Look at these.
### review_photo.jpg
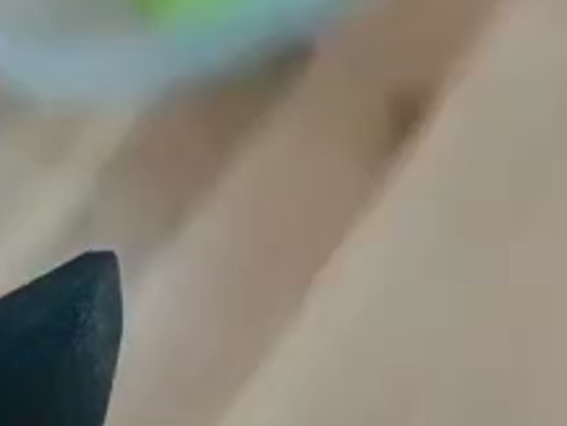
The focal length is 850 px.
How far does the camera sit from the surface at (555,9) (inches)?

About 11.6 inches.

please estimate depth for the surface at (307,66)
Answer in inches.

About 11.3 inches.

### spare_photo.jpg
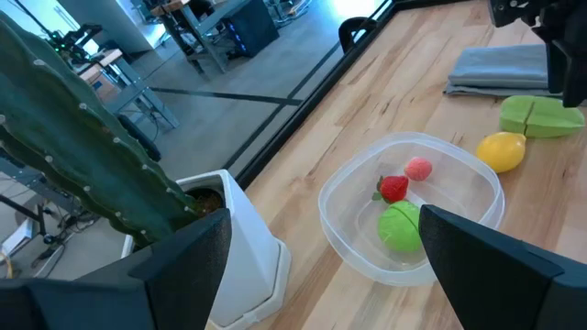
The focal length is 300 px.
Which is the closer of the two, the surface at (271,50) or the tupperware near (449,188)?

The tupperware near (449,188).

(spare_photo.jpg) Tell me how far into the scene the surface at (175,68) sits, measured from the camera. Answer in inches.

About 191.0 inches.

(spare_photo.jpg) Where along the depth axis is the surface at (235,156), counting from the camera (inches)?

About 92.2 inches.

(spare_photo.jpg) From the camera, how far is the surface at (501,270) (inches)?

About 2.7 inches.

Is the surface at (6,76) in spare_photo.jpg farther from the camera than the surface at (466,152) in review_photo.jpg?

No.

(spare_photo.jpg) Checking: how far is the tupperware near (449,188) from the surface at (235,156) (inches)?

About 82.7 inches.

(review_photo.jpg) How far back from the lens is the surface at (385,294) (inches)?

About 10.3 inches.

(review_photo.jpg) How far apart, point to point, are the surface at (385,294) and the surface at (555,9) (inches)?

About 4.8 inches.

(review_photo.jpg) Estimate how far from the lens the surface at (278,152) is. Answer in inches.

About 10.8 inches.

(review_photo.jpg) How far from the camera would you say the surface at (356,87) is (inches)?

About 11.2 inches.

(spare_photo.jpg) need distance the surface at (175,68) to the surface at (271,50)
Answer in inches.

About 82.0 inches.

